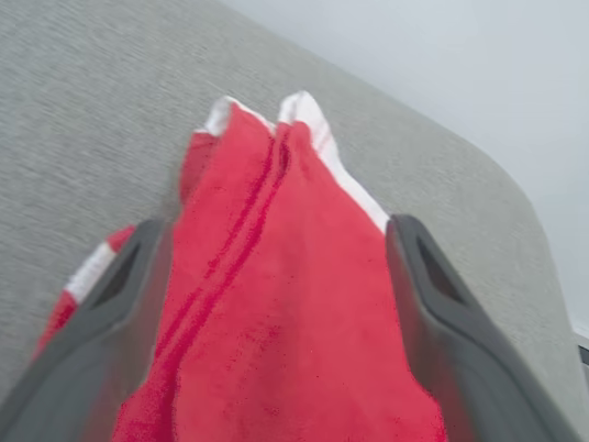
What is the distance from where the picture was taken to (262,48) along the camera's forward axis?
0.318 meters

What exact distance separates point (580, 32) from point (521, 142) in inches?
5.21

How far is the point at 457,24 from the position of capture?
0.476 metres

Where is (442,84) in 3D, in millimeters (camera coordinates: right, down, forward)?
(147, -135, 525)

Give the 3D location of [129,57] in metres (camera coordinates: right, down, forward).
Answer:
(-0.077, -0.076, 0.246)

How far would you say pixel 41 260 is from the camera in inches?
6.98

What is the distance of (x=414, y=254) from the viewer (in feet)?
0.324

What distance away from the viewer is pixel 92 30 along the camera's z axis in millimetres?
242

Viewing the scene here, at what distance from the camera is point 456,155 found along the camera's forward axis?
0.393m

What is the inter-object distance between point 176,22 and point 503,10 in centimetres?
31.7

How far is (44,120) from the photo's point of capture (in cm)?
20.3

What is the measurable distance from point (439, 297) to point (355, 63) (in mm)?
459

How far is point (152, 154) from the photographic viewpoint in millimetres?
223

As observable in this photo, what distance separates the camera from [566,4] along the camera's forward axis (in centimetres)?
45.2

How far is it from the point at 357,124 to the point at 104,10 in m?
0.161

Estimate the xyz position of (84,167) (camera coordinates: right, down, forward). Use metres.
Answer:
(-0.080, -0.020, 0.203)

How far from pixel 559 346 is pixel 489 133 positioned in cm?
28.4
